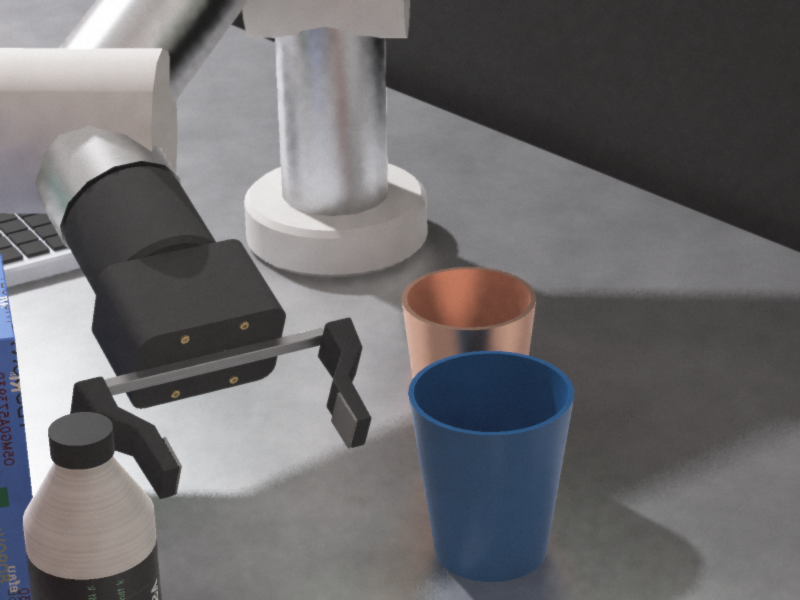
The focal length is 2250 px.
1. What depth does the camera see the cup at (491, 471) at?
Roughly 1.156 metres.
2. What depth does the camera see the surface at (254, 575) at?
Roughly 1.209 metres.
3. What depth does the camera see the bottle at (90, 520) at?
Roughly 1.041 metres.
